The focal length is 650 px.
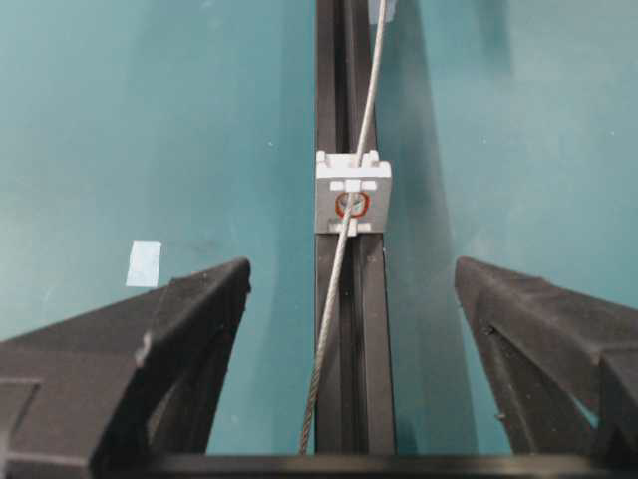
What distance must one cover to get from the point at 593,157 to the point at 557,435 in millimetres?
161

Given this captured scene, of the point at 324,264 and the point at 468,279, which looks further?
the point at 324,264

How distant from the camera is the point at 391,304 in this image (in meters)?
0.21

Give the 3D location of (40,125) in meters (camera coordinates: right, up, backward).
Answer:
(-0.109, 0.049, -0.257)

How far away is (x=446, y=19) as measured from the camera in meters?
0.29

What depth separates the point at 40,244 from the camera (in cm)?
22.8

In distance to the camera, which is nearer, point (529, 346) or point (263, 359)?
point (529, 346)

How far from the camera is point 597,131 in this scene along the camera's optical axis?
0.831 ft

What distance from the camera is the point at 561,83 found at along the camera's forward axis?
267 mm

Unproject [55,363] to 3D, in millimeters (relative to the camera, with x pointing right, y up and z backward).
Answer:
(-32, -14, -80)

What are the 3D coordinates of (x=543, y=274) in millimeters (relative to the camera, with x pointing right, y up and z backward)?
(78, -9, -221)

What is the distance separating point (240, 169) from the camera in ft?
0.80

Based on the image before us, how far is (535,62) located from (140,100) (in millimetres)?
166

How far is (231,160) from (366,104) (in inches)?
2.44

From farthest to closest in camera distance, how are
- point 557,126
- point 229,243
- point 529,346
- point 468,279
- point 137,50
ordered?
1. point 137,50
2. point 557,126
3. point 229,243
4. point 468,279
5. point 529,346

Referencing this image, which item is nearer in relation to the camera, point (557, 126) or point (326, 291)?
point (326, 291)

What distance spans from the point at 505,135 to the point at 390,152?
0.152ft

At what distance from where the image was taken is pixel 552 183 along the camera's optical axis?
24.1 cm

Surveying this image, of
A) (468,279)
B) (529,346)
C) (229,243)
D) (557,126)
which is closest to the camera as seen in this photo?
(529,346)

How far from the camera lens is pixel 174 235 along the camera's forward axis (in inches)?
9.03

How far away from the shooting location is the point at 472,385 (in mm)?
201

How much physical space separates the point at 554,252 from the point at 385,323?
0.284 feet
